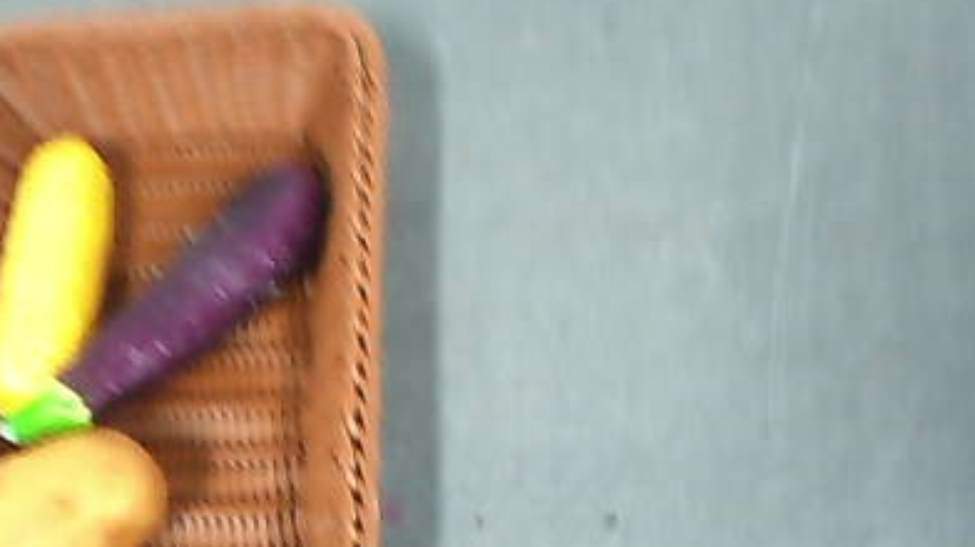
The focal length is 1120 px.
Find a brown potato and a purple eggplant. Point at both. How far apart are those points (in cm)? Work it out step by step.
Brown potato: at (53, 523), depth ≈ 41.0 cm
Purple eggplant: at (192, 302), depth ≈ 45.0 cm
Offset across the image ≈ 9.7 cm
Depth offset = 45.0 − 41.0 = 4.0 cm
Distance = √(offset across the image² + depth offset²) = √(9.7² + 4.0²) = 10.5 cm
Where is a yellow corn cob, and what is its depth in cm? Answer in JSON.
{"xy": [48, 272], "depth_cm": 46.6}
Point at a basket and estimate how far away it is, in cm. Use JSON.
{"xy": [349, 391], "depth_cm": 42.3}
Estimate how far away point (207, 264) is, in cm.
45.6
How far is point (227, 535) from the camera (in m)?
0.467
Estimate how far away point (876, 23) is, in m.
0.513
